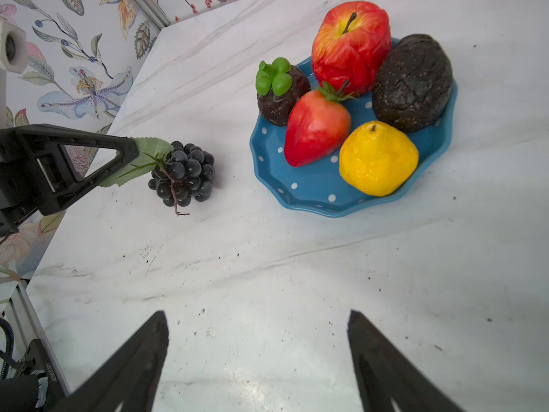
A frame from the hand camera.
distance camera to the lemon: 17.0 centimetres
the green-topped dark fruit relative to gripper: right 2.3 centimetres, then up 8.1 centimetres, then forward 19.7 centimetres
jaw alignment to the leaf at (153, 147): left 10.0 centimetres, then up 3.0 centimetres
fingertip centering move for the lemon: right 8.8 centimetres, then up 4.1 centimetres
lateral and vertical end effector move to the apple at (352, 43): right 8.1 centimetres, then up 11.0 centimetres
